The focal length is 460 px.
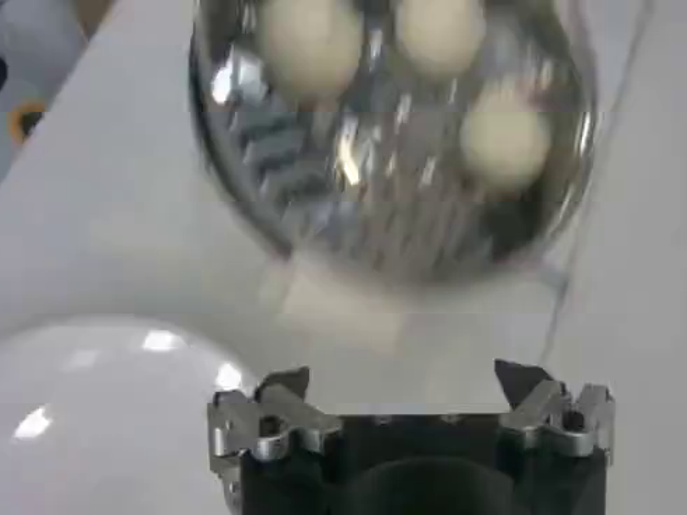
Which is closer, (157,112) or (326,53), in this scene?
(326,53)

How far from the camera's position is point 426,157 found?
0.366 meters

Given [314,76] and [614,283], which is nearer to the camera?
[314,76]

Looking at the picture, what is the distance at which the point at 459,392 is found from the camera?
0.518 meters

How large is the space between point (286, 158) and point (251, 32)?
0.091 meters

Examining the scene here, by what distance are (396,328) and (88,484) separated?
0.314 metres

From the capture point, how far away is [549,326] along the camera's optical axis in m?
0.569

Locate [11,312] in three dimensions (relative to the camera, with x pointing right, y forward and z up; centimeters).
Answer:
(-27.2, 39.7, -4.6)

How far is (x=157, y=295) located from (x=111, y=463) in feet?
0.482

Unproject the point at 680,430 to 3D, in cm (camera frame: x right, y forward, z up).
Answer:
(30.5, 38.1, -15.6)

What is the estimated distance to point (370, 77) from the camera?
356 mm

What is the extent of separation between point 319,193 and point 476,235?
13.5 cm

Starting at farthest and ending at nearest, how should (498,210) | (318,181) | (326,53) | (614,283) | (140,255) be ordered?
(614,283) > (140,255) > (498,210) > (318,181) > (326,53)

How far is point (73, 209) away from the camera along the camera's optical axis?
1.373ft

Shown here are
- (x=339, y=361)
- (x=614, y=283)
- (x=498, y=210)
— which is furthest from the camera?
(x=614, y=283)

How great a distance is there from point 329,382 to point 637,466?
30.7cm

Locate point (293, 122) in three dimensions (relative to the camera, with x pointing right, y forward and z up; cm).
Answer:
(-3.5, 33.2, 9.6)

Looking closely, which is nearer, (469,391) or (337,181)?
(337,181)

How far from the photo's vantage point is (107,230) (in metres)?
0.425

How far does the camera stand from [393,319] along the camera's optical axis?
50.3 centimetres

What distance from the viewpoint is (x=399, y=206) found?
356 millimetres

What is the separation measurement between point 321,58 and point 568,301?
454 millimetres

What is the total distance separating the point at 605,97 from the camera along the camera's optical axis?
2.109 ft
